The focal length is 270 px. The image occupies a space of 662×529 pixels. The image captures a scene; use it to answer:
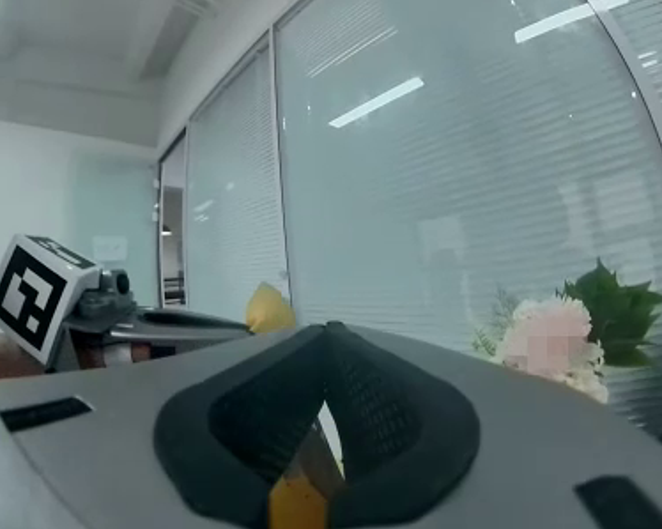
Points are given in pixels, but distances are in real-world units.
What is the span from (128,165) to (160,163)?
1.009 feet

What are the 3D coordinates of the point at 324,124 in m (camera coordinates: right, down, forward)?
(-0.020, -0.457, 0.796)

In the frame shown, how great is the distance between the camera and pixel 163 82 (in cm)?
215.4

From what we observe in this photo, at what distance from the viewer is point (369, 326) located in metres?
0.766

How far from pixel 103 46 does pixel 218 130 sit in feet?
6.826

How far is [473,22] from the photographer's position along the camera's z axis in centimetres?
43.9

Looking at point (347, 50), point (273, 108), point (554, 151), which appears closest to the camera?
point (554, 151)

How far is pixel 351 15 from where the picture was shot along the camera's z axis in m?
0.662

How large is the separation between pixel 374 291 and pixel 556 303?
522 millimetres

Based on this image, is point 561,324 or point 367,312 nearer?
point 561,324

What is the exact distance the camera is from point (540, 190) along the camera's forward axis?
1.462ft

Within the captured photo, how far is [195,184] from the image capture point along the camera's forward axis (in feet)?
4.964

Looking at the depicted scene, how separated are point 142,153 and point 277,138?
206.1 centimetres

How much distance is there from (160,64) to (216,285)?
8.370ft

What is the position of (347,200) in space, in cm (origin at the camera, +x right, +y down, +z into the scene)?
(5.0, -18.5, 76.9)

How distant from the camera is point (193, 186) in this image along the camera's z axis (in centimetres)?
153.4

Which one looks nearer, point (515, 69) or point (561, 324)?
point (561, 324)

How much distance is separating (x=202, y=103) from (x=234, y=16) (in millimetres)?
621

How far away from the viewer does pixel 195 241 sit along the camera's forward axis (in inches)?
60.31

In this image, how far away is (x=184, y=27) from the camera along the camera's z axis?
1654mm

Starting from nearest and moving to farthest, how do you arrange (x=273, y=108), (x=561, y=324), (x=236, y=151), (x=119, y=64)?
(x=561, y=324)
(x=273, y=108)
(x=236, y=151)
(x=119, y=64)

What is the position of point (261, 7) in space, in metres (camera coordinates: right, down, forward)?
(-0.385, -1.339, 0.973)

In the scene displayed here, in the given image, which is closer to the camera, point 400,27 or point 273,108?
point 400,27
